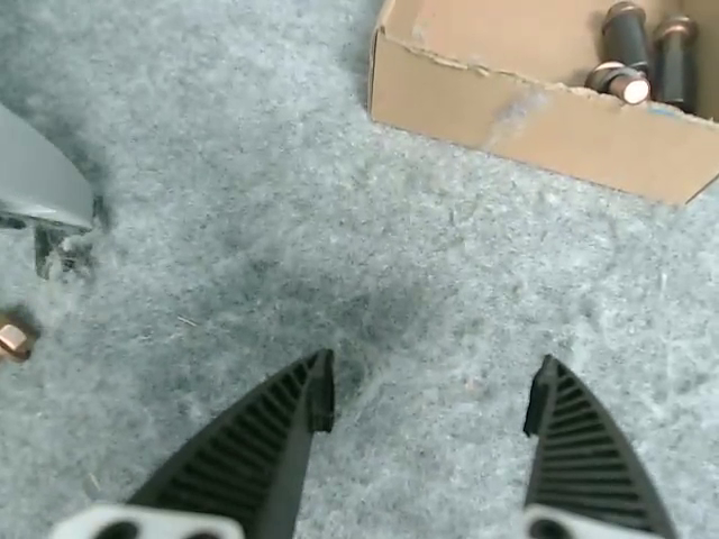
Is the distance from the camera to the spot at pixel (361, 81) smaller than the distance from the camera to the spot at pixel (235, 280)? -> no
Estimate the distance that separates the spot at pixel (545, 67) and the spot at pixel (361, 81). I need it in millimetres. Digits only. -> 94
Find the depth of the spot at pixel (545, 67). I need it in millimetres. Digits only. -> 258
